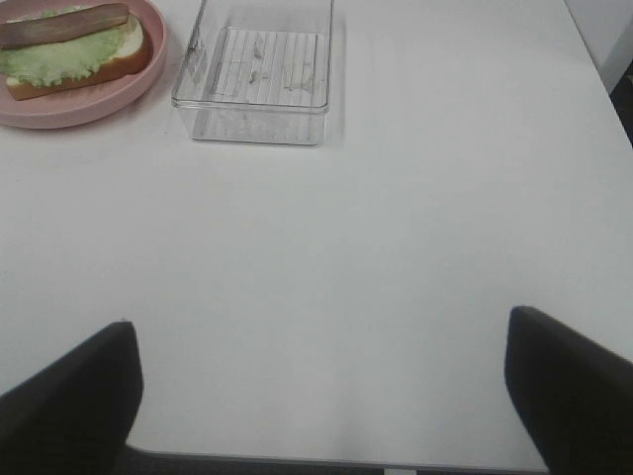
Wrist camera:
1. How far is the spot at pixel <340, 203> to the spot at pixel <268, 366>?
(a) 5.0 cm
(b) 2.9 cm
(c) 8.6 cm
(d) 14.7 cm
(d) 14.7 cm
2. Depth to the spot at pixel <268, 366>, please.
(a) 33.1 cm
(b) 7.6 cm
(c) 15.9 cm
(a) 33.1 cm
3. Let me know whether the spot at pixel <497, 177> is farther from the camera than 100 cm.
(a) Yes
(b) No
(b) No
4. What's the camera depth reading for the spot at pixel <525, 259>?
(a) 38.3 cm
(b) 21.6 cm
(a) 38.3 cm
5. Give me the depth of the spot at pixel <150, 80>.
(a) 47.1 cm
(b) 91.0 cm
(a) 47.1 cm
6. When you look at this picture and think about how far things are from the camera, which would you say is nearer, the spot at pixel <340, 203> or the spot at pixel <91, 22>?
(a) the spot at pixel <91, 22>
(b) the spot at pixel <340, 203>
(b) the spot at pixel <340, 203>
